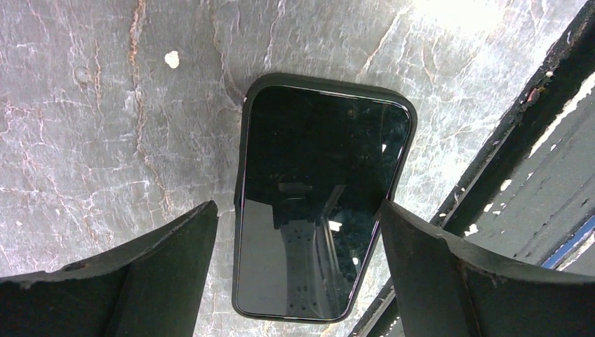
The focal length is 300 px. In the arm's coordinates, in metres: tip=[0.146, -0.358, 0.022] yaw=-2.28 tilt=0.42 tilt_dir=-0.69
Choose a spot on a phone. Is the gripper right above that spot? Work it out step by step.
Phone: at (329, 129)
Spot straight below the gripper: (298, 204)
Offset right in the image ≈ 0.014 m
Offset up in the image ≈ 0.039 m
Image right, in the arm's axes = (cos(yaw), sin(yaw)) = (cos(-2.28), sin(-2.28)) = (-0.651, -0.759)
Image up, in the arm's axes = (-sin(yaw), cos(yaw)) = (0.759, -0.651)
Move = offset right × image right + offset up × image up = 0.014 × (-0.651, -0.759) + 0.039 × (0.759, -0.651) = (0.020, -0.036) m
Goal = tip + move = (0.146, -0.358) + (0.020, -0.036) = (0.166, -0.394) m
Length of the move = √(0.020² + (-0.036)²) = 0.041 m
Lined up (within 0.02 m)? 0.041 ≥ 0.02, so no
